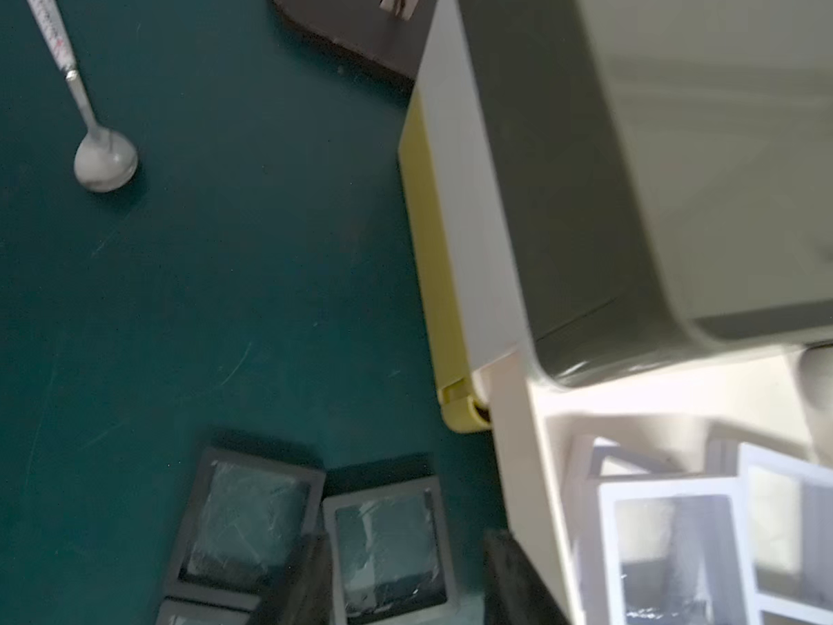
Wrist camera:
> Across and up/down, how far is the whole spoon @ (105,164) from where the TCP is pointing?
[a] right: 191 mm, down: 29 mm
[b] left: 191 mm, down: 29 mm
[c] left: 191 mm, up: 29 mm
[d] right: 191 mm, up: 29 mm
[c]
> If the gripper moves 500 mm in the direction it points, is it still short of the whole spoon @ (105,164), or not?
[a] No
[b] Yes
[a]
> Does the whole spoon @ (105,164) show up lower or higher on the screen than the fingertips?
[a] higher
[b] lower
[a]
